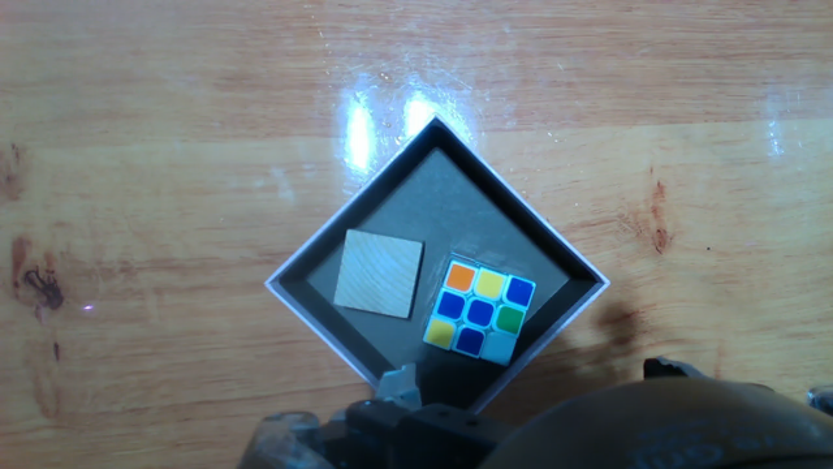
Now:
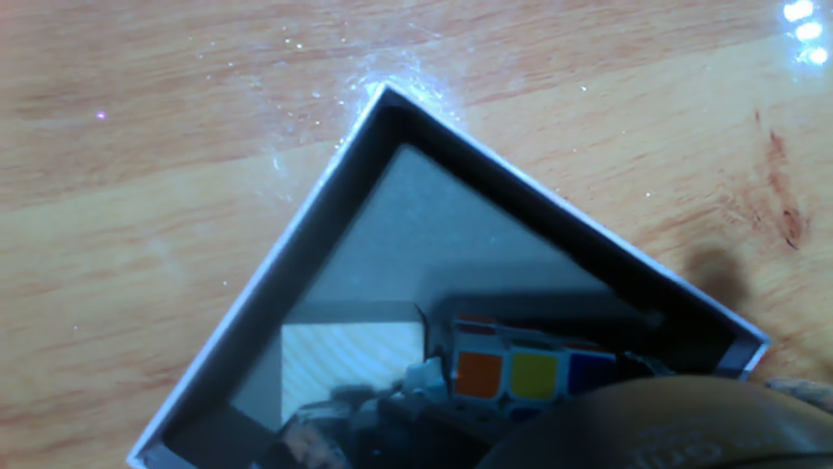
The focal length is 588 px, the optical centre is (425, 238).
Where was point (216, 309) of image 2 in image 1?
[308, 224]
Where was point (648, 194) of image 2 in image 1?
[577, 204]
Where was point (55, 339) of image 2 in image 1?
[208, 223]
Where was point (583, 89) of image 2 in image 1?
[550, 135]
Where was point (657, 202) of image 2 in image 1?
[582, 210]
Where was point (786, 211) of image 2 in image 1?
[659, 230]
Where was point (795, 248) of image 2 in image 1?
[660, 253]
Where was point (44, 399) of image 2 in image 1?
[194, 258]
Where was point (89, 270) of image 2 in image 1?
[237, 186]
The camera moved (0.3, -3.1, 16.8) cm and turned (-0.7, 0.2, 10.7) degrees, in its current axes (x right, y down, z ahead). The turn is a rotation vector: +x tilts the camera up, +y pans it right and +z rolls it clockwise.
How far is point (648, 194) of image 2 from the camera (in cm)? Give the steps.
Match in image 1: (577, 204)
Lens distortion: small
With the camera's turn undone = (577, 204) rotated by (0.7, -0.2, -10.7) degrees = (565, 169)
Parallax in x = 565 - 648 = -83 px
Pixels from centre = 565 - 425 = 140 px
Depth = (focal length * move right - pixels from centre * move ahead) / parallax = (588 * 0.3 - 140 * 16.8) / (-83) = (176.4 - 2352) / (-83) = -2175.6 / (-83) = 26.2 cm
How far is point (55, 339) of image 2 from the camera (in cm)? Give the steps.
Match in image 1: (208, 223)
Lens distortion: small
With the camera's turn undone = (208, 223) rotated by (0.7, -0.2, -10.7) degrees = (206, 257)
Parallax in x = 206 - 55 = 151 px
Pixels from centre = 206 - 425 = -219 px
Depth = (focal length * move right - pixels from centre * move ahead) / parallax = (588 * 0.3 - (-219) * 16.8) / 151 = (176.4 - (-3679.2)) / 151 = 3855.6 / 151 = 25.5 cm
